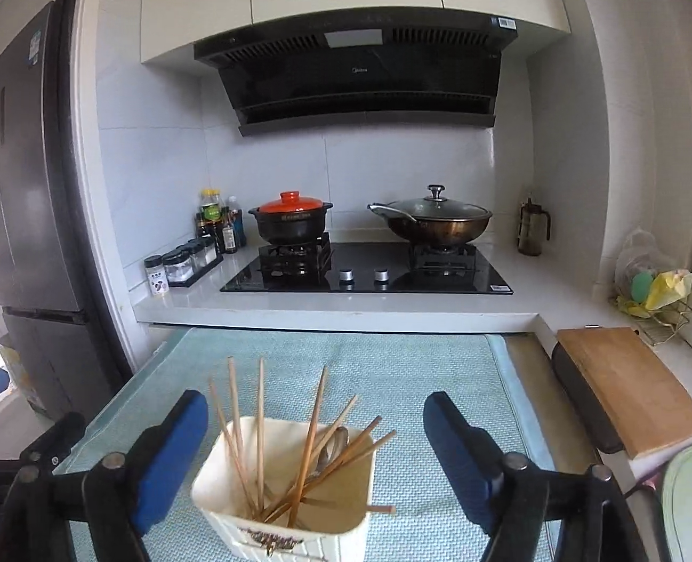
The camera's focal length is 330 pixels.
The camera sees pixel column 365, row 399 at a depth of 52.6 cm.
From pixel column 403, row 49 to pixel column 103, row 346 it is 126.7 cm.
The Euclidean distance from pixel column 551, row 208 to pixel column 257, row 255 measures 103.5 cm.
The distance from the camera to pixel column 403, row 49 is 79.0 cm.
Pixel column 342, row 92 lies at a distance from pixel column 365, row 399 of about 89.4 cm.
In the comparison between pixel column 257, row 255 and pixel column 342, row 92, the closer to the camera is pixel column 342, row 92.
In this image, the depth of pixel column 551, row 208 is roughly 93.3 cm.
